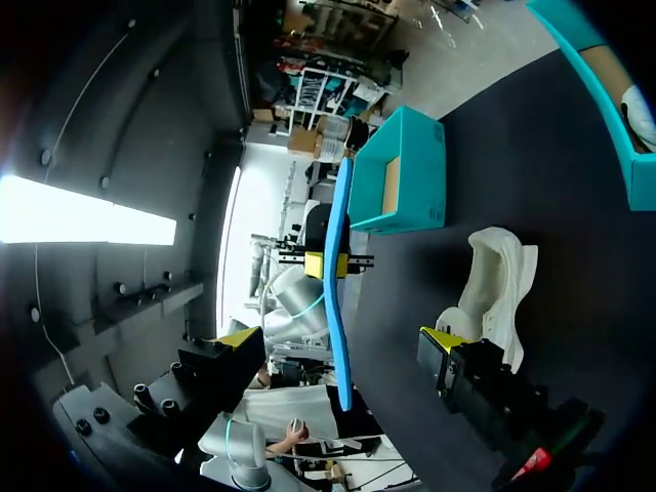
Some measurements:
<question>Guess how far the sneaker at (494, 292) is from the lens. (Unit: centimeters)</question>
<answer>Depth: 28.9 centimeters.</answer>
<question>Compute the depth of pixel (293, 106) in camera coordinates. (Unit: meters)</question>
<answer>Estimated at 3.246 meters.</answer>
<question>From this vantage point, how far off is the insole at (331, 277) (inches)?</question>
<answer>Depth: 7.0 inches.</answer>
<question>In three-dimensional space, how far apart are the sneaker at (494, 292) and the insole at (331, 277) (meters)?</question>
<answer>They're about 0.288 meters apart.</answer>
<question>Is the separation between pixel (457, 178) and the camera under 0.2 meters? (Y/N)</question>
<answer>N</answer>
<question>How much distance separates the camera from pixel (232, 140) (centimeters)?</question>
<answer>About 421.2 centimeters from the camera.</answer>
